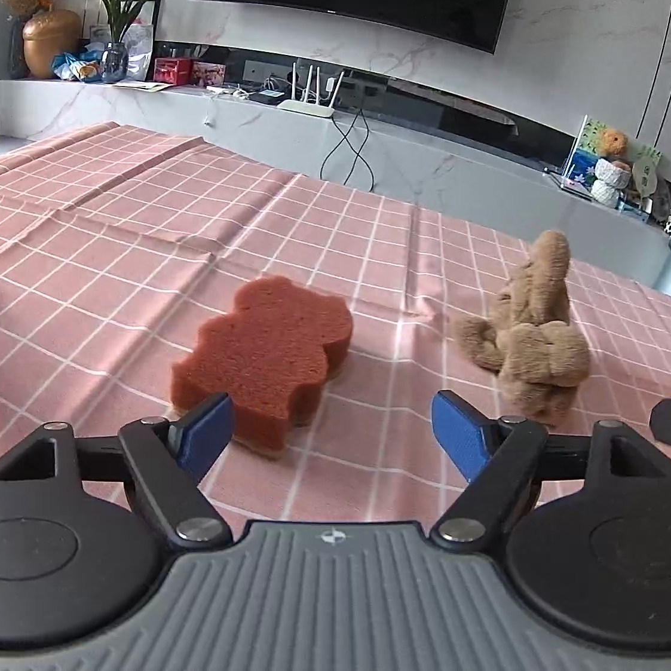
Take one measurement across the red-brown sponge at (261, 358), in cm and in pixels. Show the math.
Physical span: about 7.7 cm
Endpoints: (198, 330), (324, 387)
Span in pixels = sqrt((324 - 198)^2 + (387 - 330)^2) = 138 px
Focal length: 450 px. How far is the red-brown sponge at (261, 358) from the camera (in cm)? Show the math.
Depth = focal length * physical span / span in pixels = 450 * 7.7 / 138 = 25.1 cm
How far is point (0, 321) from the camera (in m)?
0.249
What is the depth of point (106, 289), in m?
0.305
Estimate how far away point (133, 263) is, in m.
0.340
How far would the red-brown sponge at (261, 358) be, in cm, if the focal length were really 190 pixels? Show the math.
Depth = focal length * physical span / span in pixels = 190 * 7.7 / 138 = 10.6 cm
